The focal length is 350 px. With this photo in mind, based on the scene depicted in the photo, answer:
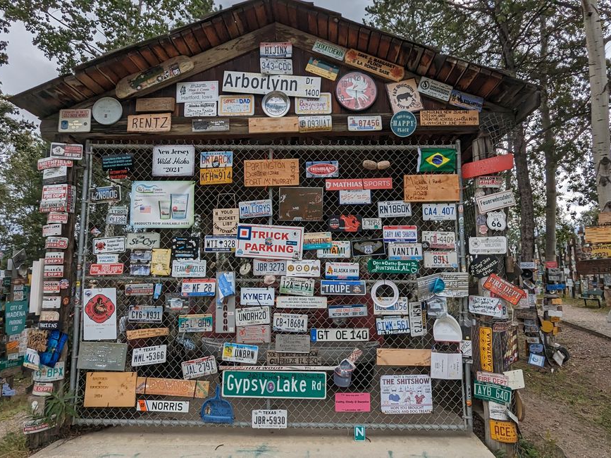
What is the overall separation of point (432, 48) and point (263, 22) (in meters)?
1.87

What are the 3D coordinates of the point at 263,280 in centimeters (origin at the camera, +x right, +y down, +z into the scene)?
(-44, 55, 375)

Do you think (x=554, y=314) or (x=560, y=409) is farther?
(x=554, y=314)

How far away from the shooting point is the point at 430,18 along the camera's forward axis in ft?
30.3

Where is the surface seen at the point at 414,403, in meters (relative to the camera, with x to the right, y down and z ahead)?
(1.12, 1.80, 3.65)

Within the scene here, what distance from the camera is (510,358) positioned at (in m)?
3.65

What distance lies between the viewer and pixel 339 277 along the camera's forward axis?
12.3 feet

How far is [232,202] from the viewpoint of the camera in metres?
5.60

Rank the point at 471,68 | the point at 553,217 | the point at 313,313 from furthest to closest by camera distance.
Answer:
1. the point at 553,217
2. the point at 313,313
3. the point at 471,68

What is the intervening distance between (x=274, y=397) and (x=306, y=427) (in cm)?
44

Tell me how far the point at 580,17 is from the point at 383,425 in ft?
34.5

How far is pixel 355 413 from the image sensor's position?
4.01 meters

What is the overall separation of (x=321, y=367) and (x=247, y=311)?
0.96m

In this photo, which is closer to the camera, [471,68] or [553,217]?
[471,68]

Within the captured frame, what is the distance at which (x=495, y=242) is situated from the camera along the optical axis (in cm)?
360

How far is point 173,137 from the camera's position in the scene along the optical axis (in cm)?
405

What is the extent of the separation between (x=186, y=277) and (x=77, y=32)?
11.1m

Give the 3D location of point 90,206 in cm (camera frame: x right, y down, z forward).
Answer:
(-238, -25, 394)

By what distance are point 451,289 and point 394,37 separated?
2.66 m

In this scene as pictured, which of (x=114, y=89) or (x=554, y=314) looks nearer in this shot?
(x=114, y=89)

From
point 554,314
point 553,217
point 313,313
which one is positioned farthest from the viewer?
point 553,217

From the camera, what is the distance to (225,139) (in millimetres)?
4220

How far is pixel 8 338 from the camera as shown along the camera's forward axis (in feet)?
21.8
